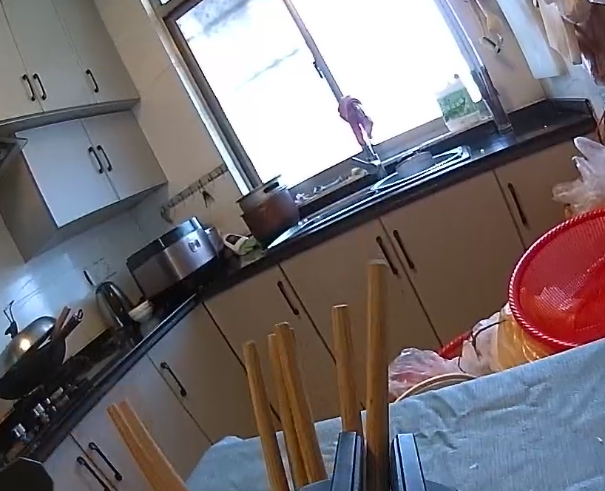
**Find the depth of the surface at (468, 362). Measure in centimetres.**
72.0 centimetres

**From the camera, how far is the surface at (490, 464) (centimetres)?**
28.9 centimetres

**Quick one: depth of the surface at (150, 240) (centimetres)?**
223.6 centimetres

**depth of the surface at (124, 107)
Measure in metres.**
1.991 metres

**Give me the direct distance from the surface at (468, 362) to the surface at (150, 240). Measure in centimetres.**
186.5 centimetres

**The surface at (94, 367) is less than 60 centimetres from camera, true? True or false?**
false

